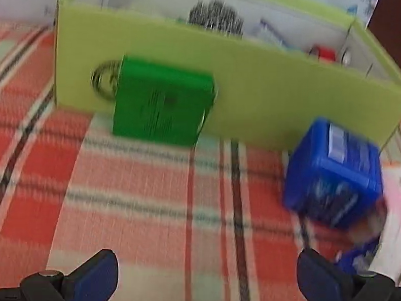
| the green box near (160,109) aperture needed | 6.5 cm |
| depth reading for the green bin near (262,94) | 26.8 cm |
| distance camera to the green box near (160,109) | 25.2 cm |
